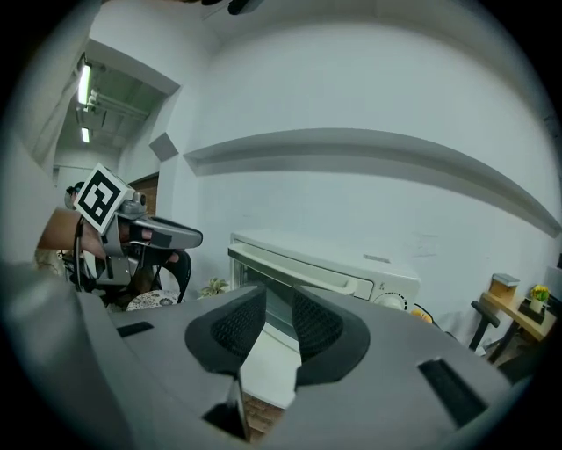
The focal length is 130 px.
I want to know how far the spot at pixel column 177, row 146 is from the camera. 30.5 inches
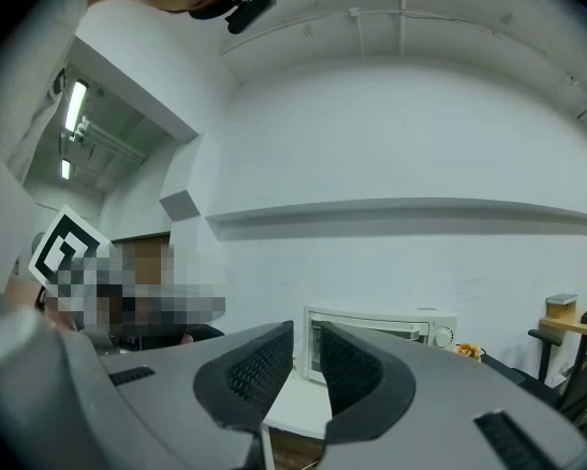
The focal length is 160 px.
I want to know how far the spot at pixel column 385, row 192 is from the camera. 27.0 inches
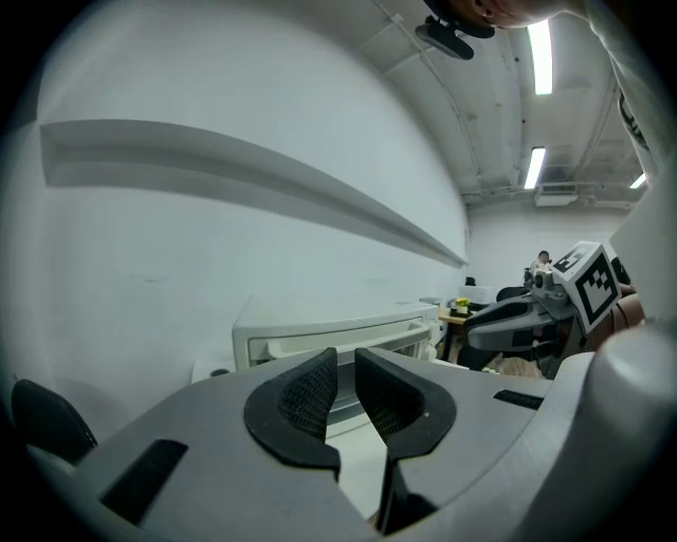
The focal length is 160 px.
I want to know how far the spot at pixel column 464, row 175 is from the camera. 94.1 inches
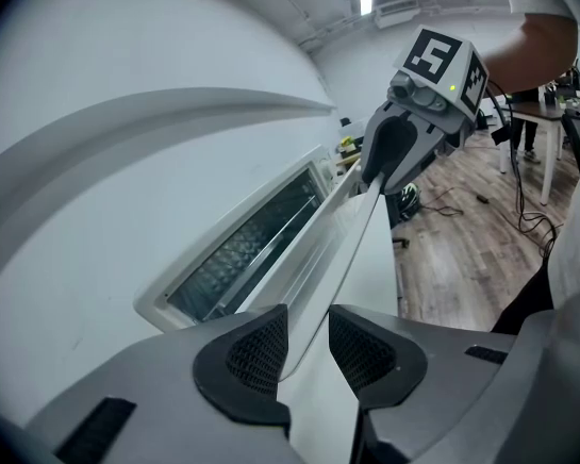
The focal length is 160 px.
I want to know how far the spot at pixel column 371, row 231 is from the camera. 17.2 inches
